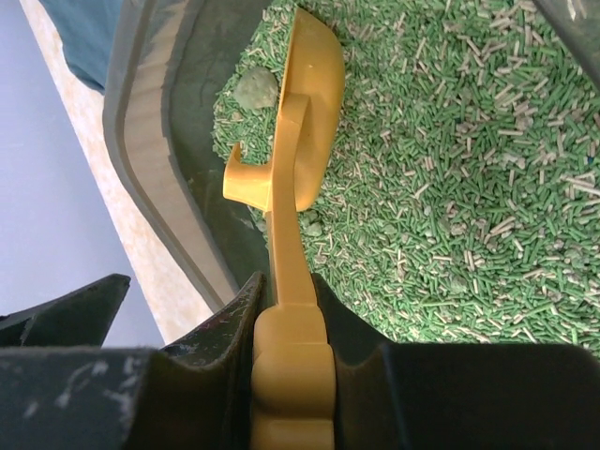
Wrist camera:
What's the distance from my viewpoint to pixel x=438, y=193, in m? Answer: 0.164 meters
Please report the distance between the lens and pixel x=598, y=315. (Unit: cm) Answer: 14.8 centimeters
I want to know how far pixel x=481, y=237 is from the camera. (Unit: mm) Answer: 153 millimeters
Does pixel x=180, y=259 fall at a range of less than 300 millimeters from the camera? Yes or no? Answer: yes
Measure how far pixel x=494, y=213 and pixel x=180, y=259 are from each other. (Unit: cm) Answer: 17.3 centimeters
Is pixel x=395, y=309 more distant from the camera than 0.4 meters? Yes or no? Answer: no
